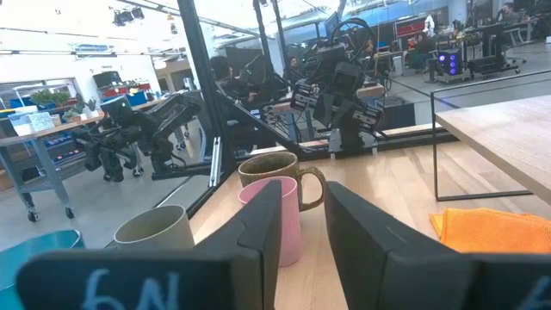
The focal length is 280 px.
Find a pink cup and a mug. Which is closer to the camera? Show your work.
Pink cup: at (291, 235), depth: about 38.2 cm
Mug: at (165, 235), depth: about 29.3 cm
Compare the depths: 29.3 < 38.2
Answer: mug
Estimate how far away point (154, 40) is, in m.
4.540
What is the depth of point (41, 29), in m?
4.049
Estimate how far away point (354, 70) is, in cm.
55.4
